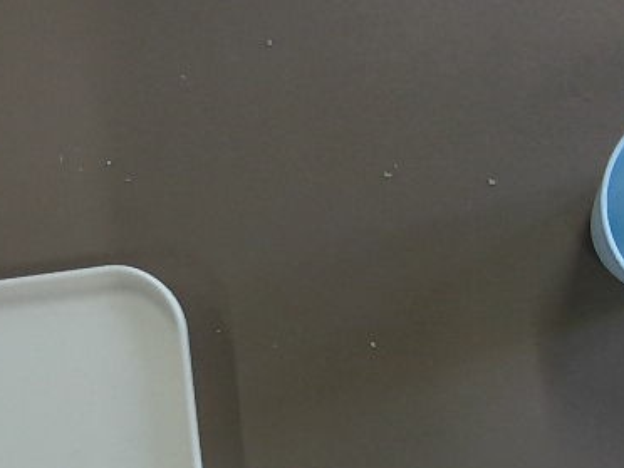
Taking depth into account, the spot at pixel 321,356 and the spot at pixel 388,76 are 13 centimeters apart.
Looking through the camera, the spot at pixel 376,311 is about 35 centimeters away.
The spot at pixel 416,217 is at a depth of 35 centimeters.
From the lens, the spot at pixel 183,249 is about 37 centimeters away.
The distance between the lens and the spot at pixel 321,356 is 35 centimeters.
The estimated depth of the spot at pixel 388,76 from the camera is 36 centimeters.
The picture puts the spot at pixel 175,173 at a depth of 37 centimeters.
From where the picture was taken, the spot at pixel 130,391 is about 36 centimeters away.
